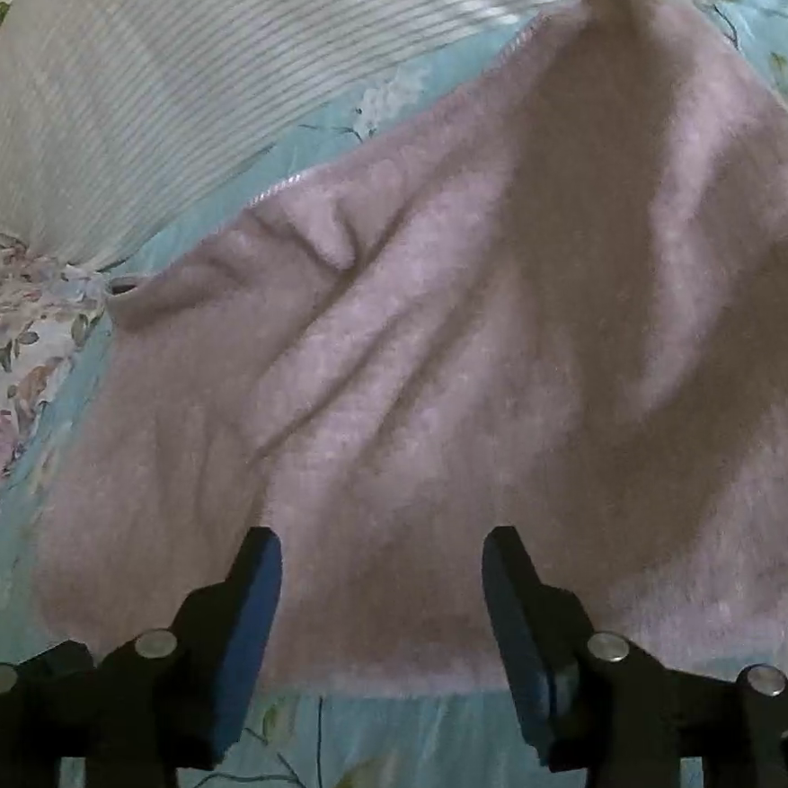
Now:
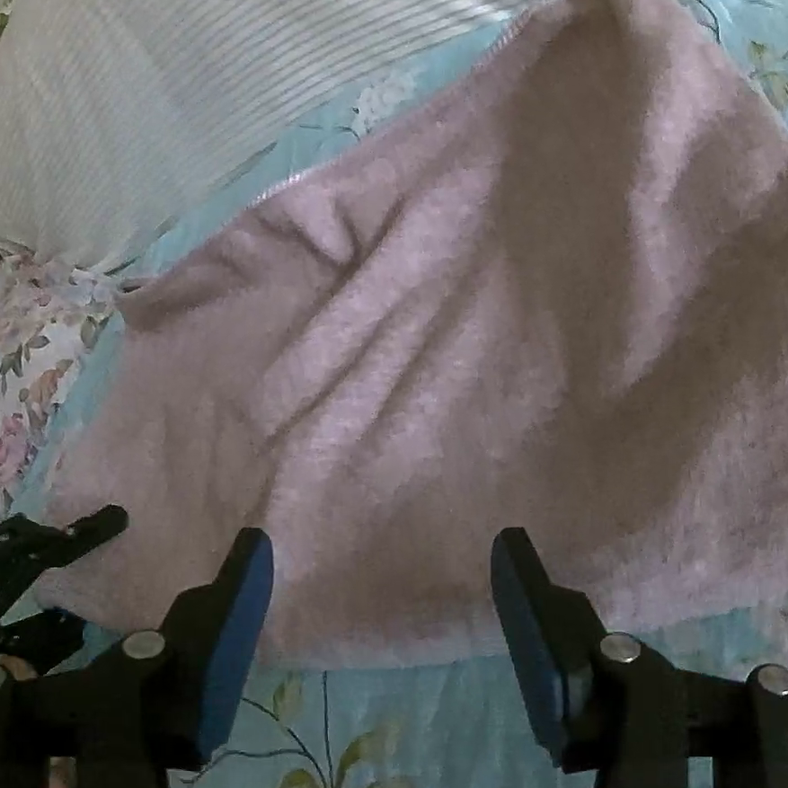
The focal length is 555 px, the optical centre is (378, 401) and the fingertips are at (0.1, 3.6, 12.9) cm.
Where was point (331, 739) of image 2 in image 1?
[323, 768]
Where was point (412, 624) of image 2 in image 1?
[413, 655]
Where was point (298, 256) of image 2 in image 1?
[296, 260]
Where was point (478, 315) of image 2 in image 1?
[486, 328]
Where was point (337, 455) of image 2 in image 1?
[334, 472]
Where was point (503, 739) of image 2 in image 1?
[506, 781]
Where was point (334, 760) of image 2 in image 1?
out of view
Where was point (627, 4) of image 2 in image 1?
[648, 11]
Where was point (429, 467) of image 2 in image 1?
[432, 489]
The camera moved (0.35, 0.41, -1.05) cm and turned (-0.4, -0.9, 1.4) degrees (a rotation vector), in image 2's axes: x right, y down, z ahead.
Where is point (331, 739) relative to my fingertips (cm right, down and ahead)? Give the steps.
In image 1: (323, 768)
Lens distortion: too large to triangulate
Estimated depth ≈ 16.3 cm
Right of the camera ≈ -1.6 cm
Down from the camera ≈ 11.5 cm
Offset = (right, down, depth) − fingertips = (-1.6, 11.5, 16.3) − (0.1, 3.6, 12.9) = (-1.7, 7.9, 3.4) cm
Would closing now pinch that exact spot? no
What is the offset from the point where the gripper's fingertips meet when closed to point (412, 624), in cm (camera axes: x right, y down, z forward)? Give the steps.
In image 1: (413, 655)
Lens distortion: too large to triangulate
Estimated depth ≈ 15.4 cm
Right of the camera ≈ 1.0 cm
Down from the camera ≈ 6.6 cm
Offset = (right, down, depth) − fingertips = (1.0, 6.6, 15.4) − (0.1, 3.6, 12.9) = (0.9, 3.0, 2.5) cm
Would closing now pinch that exact spot? no
